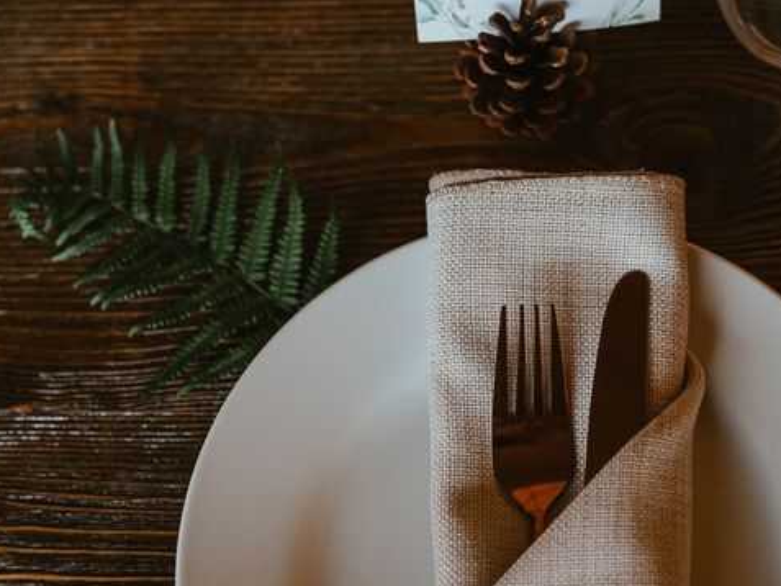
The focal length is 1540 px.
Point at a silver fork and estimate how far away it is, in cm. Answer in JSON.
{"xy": [531, 423], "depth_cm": 54.7}
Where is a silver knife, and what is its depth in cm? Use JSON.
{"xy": [619, 374], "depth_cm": 54.5}
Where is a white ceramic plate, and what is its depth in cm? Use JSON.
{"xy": [367, 581], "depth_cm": 57.8}
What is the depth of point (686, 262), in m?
0.56
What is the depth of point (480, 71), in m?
0.62
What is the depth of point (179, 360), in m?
0.62
